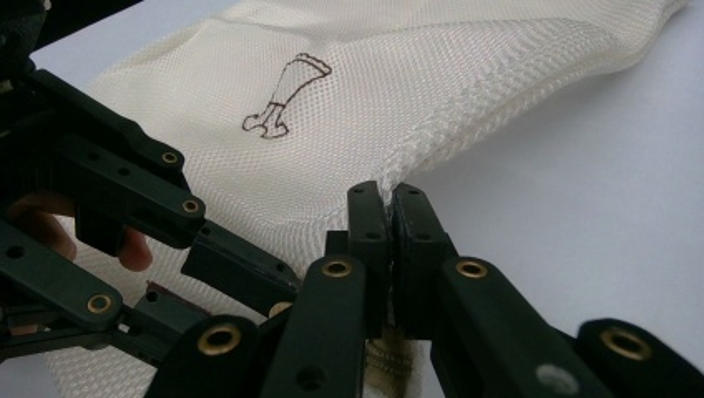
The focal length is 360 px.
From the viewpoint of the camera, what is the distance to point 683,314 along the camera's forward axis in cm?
14.0

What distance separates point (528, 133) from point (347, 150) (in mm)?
106

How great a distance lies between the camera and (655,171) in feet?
0.60

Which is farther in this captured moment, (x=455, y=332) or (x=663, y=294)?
(x=663, y=294)

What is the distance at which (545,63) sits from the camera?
6.34 inches

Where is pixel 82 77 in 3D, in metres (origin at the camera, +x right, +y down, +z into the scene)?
(-0.269, -0.122, 0.358)

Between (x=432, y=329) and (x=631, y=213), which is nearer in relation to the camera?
(x=432, y=329)

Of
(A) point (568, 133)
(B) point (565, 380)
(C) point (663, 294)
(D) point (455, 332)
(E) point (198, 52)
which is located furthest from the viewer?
(E) point (198, 52)

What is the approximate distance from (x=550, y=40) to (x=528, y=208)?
8.1 cm

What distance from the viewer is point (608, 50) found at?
189 millimetres

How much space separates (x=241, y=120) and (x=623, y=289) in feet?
0.80

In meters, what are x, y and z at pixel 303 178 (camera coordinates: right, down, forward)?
(-0.028, -0.012, 0.208)

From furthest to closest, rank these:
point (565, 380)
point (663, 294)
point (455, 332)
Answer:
point (663, 294) → point (455, 332) → point (565, 380)

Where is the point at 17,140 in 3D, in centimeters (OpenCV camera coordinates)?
(-10.3, -1.8, 11.1)

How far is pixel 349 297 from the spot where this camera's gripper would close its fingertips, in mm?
51

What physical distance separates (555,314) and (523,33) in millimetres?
132

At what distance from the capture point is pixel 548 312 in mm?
148

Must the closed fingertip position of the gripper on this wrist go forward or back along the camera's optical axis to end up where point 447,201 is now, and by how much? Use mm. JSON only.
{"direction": "forward", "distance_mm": 76}

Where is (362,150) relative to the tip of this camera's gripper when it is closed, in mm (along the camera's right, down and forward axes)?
(-2, -34, 91)

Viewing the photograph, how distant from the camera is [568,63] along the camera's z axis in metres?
0.17

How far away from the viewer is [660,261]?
0.506 ft

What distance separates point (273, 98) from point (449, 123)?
0.16m

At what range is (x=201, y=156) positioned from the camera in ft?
0.78

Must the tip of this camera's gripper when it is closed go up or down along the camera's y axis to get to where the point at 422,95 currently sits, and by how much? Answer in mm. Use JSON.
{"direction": "up", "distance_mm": 63}

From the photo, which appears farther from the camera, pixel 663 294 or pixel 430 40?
pixel 430 40

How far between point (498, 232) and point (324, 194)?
0.09 m

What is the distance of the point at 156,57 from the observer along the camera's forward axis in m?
0.34
